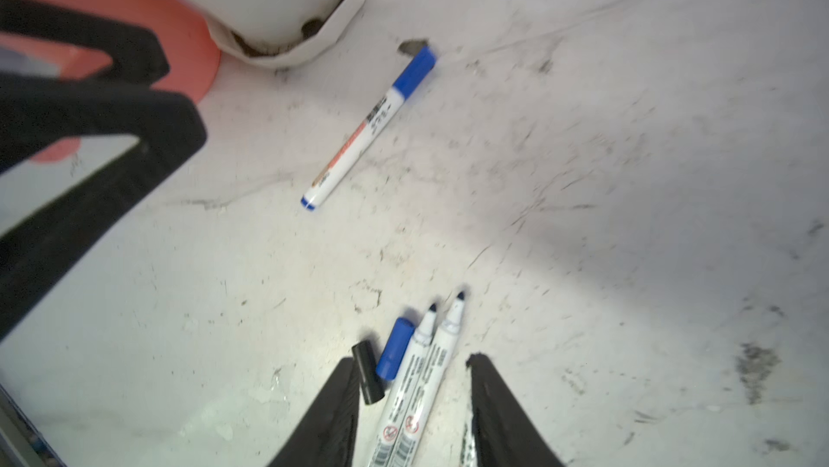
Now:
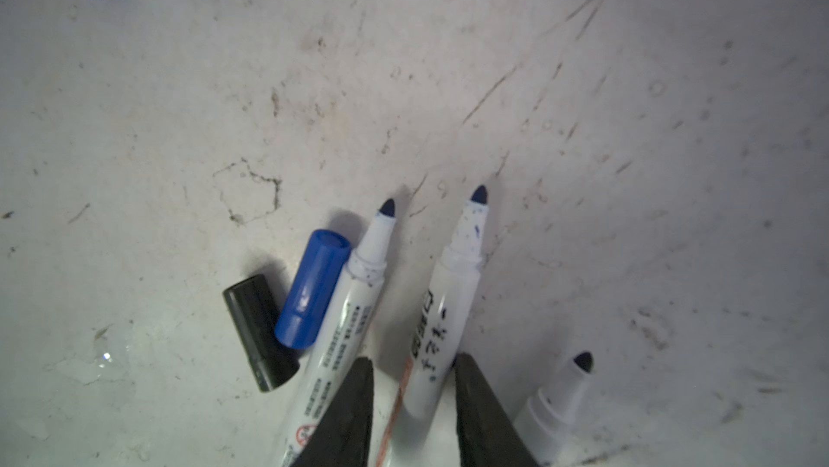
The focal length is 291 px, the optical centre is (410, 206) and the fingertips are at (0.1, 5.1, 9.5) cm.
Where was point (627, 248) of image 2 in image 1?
[553, 333]
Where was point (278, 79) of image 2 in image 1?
[384, 244]
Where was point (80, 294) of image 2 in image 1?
[271, 348]
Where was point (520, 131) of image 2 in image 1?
[494, 273]
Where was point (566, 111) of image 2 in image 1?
[515, 265]
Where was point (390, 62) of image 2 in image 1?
[434, 239]
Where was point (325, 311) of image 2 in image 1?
[401, 359]
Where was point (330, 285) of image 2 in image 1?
[405, 346]
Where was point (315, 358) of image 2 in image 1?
[395, 386]
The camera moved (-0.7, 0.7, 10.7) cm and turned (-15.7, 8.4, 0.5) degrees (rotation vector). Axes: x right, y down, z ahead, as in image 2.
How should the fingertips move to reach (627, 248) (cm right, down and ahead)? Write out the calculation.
Match in image 1: (553, 333)
Lens distortion: small
Without the rotation = (553, 333) rotated by (15.7, -8.4, -0.5) degrees = (496, 241)
Parallax in x = 496 − 627 = -131 px
Pixels from centre = 496 − 410 = 86 px
Depth = (focal length × move right − pixels from centre × move ahead) ÷ parallax = (291 × (-0.7) − 86 × 10.7) ÷ (-131) = (-203.7 − 920.2) ÷ (-131) = -1123.9 ÷ (-131) = 8.6 cm
Right of the camera = (x − centre x) × depth ÷ focal length = (627 − 410) × 8.6 ÷ 291 = 6.4 cm
Down from the camera = (y − centre y) × depth ÷ focal length = (248 − 206) × 8.6 ÷ 291 = 1.2 cm
Offset = (right, down, depth) − fingertips = (6.4, 1.2, 8.6) − (0.1, 5.1, 9.5) = (6.3, -3.9, -0.9) cm
Is that point where the fingertips would close? no
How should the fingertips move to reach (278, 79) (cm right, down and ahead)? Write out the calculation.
Match in image 1: (384, 244)
Lens distortion: small, but non-square pixels can throw off triangulation
Estimated depth ≈ 9.3 cm
Right of the camera ≈ -4.2 cm
Down from the camera ≈ -3.8 cm
Offset = (right, down, depth) − fingertips = (-4.2, -3.8, 9.3) − (0.1, 5.1, 9.5) = (-4.3, -8.9, -0.2) cm
Is that point where the fingertips would close? no
